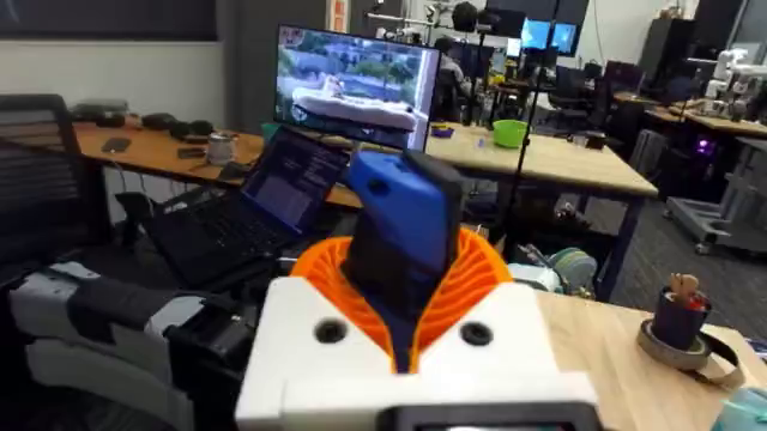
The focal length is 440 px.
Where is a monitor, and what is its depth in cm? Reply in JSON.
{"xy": [355, 82], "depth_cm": 158.2}
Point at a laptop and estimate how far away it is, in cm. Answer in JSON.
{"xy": [224, 234], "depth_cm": 94.5}
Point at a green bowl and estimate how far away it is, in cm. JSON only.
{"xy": [507, 127], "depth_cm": 260.1}
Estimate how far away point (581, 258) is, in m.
1.07
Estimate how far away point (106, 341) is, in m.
0.40
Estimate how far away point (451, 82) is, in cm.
453.5
